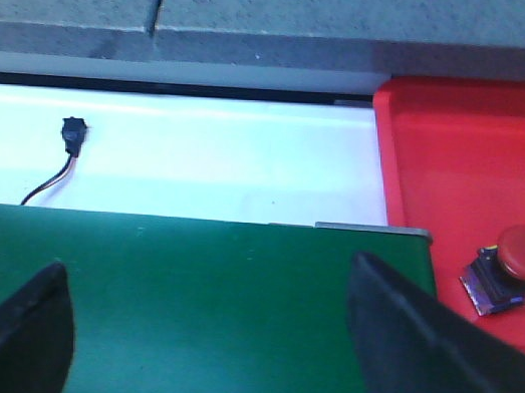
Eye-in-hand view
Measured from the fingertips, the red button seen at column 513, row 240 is 29.1 centimeters away.
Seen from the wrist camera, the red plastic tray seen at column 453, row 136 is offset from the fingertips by 22.5 centimeters right.
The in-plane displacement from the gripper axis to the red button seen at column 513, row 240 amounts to 19.9 centimeters right and 9.3 centimeters down.
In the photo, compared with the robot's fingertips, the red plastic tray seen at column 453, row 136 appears higher.
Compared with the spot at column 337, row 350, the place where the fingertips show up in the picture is higher.
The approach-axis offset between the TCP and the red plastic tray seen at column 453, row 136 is 34.3 centimeters.
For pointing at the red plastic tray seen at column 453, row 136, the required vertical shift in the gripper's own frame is down.
